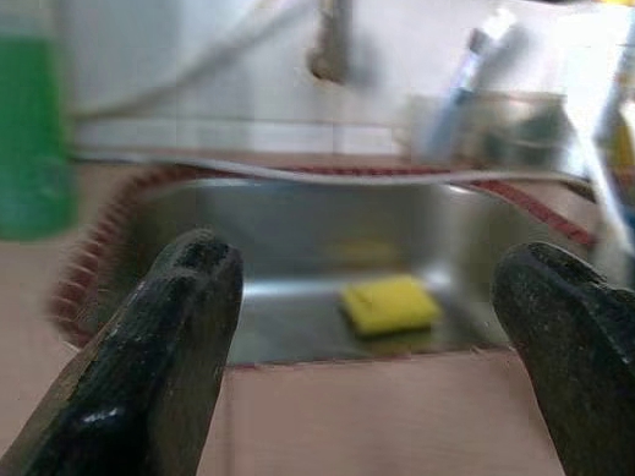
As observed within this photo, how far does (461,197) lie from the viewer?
0.571 metres

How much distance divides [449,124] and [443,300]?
21.2 centimetres

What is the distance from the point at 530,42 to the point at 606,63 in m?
0.104

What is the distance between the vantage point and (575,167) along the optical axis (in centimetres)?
59.6

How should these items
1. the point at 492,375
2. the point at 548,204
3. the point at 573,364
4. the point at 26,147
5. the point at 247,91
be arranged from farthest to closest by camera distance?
the point at 247,91, the point at 548,204, the point at 26,147, the point at 492,375, the point at 573,364

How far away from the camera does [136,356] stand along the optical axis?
2.50 inches

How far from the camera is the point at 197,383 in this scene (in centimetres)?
7.5

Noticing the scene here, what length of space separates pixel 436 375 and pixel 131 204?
1.050 feet

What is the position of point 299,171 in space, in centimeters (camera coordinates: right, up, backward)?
(-2.1, 7.5, -55.5)

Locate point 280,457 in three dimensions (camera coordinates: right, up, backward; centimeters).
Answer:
(-1.4, -8.6, -19.5)

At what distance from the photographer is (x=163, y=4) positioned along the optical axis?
0.528 meters

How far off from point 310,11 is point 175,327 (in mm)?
559

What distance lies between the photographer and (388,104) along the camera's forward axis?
0.620 m

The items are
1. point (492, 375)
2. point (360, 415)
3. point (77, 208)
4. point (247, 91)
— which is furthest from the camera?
point (247, 91)

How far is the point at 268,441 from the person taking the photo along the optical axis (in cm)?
20.2

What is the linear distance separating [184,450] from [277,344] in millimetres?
461

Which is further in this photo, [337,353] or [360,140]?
[360,140]

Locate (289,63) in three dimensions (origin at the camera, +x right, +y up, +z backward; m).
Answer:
(-0.034, 0.208, -0.577)

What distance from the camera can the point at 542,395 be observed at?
84 millimetres

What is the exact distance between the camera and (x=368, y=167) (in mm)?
595

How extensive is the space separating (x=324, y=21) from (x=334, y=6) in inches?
1.77

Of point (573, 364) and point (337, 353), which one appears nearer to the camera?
point (573, 364)

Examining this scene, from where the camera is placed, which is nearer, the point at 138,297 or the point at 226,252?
the point at 138,297
